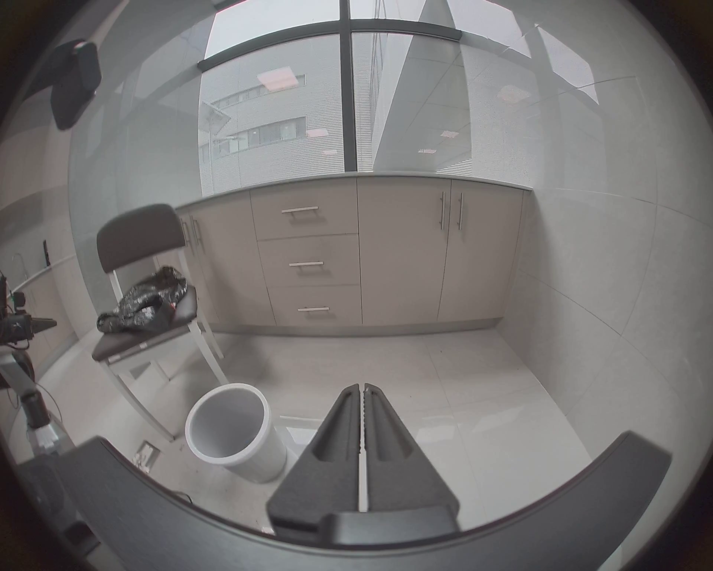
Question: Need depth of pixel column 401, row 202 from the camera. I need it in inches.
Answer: 27.5 inches.

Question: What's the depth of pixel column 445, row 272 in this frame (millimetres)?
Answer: 810 millimetres.

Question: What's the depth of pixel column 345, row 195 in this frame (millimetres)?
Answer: 694 millimetres.

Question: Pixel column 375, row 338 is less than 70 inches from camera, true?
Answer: Yes.

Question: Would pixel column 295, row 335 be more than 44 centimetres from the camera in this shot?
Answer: Yes.

